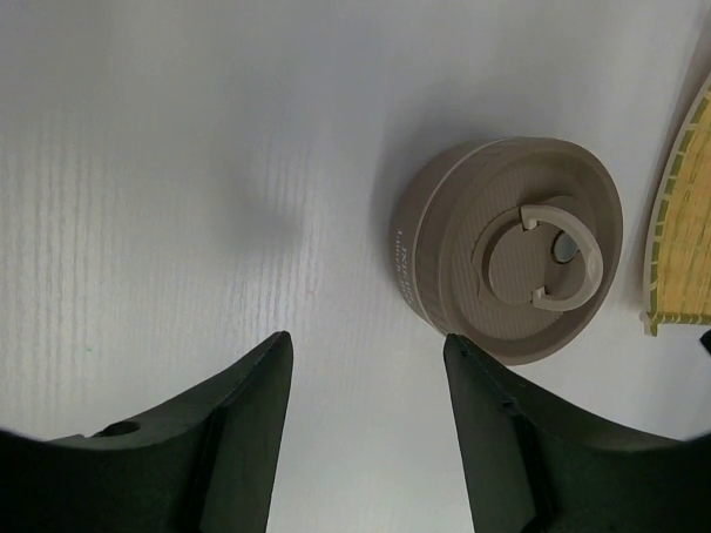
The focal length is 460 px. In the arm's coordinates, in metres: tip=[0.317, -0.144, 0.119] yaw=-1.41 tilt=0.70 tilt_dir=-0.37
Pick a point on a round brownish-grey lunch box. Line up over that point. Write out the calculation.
Round brownish-grey lunch box: at (507, 225)
Spot straight below the gripper: (294, 270)
Error right in the image ≈ 0.090 m
Error up in the image ≈ 0.028 m
Image right, in the arm's axes = (cos(yaw), sin(yaw)) = (cos(-1.41), sin(-1.41)) = (0.160, -0.987)
Image up, in the arm's axes = (-sin(yaw), cos(yaw)) = (0.987, 0.160)
Move = error right · image right + error up · image up = 0.090 · (0.160, -0.987) + 0.028 · (0.987, 0.160) = (0.042, -0.084) m
Target = tip + move = (0.317, -0.144) + (0.042, -0.084) = (0.359, -0.228) m
Length of the move = √(0.042² + (-0.084)²) = 0.094 m
Lined up already (within 0.02 m)? 0.094 ≥ 0.02, so no
